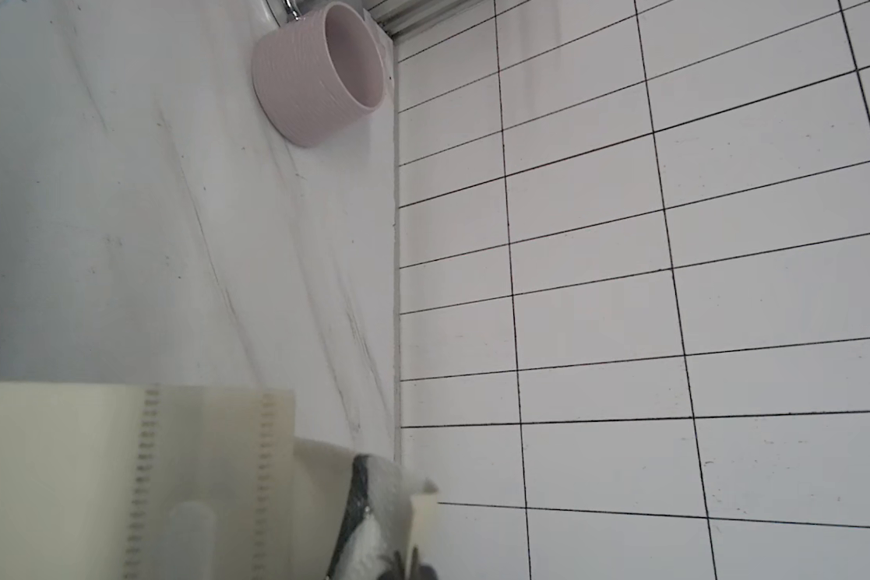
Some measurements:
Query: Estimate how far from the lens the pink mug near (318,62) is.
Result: approximately 17.2 inches
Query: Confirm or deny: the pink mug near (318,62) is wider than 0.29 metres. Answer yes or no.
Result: no
